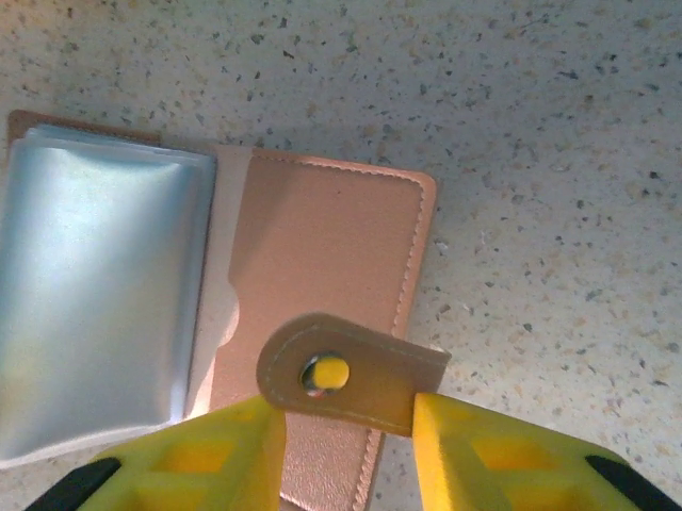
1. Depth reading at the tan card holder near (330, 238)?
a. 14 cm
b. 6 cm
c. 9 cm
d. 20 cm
a. 14 cm
